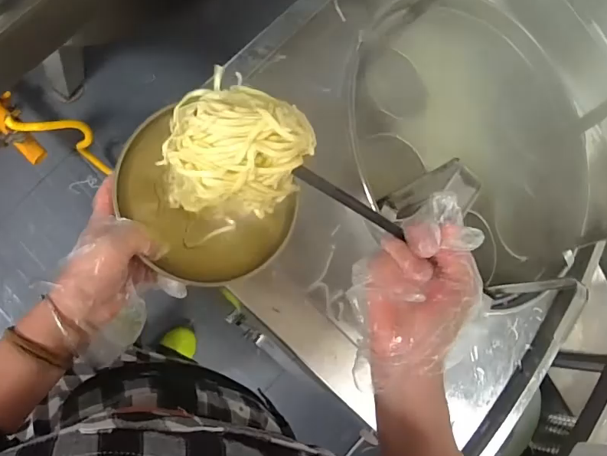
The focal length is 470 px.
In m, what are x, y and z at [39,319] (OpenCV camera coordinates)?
(-0.194, 0.073, 0.310)

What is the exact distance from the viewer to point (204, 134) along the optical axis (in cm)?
26.5

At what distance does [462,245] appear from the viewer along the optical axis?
12.36 inches

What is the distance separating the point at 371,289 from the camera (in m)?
0.335

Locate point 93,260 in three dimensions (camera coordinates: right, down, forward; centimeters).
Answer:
(-15.5, 2.6, 32.6)

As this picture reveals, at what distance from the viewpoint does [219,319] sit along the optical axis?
4.418 ft

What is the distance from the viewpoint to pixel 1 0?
15.44 inches

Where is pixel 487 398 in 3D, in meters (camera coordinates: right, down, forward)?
(0.319, 0.276, 0.705)

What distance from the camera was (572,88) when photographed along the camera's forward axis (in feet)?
2.497

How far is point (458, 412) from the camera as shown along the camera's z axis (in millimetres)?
678

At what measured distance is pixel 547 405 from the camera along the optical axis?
1698 millimetres

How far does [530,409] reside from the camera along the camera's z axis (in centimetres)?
136.1
